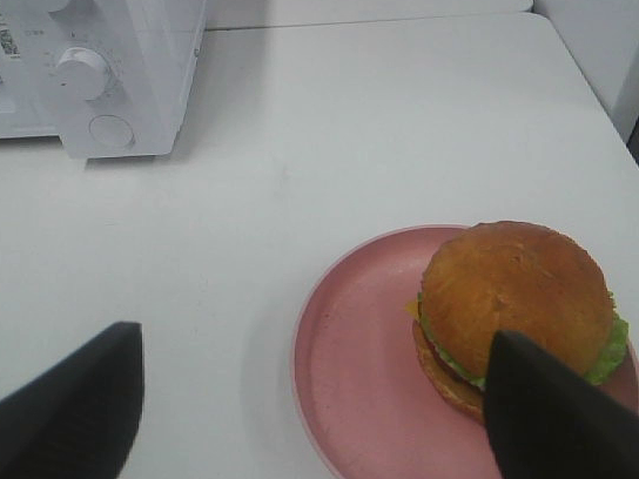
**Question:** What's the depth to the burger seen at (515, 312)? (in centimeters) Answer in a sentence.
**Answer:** Along the camera's viewing axis, the burger seen at (515, 312) is 30.2 cm out.

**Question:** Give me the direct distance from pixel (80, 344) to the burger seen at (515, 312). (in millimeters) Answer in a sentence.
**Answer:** A string stretched from pixel (80, 344) to the burger seen at (515, 312) would measure 292 mm.

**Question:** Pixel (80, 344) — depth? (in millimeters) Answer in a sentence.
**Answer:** Measured from the camera, pixel (80, 344) is 417 mm away.

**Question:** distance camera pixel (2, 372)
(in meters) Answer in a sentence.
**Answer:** The camera sees pixel (2, 372) at a depth of 0.407 m.

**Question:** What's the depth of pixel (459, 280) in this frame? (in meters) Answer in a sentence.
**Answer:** The depth of pixel (459, 280) is 0.322 m.

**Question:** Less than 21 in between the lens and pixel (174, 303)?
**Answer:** yes

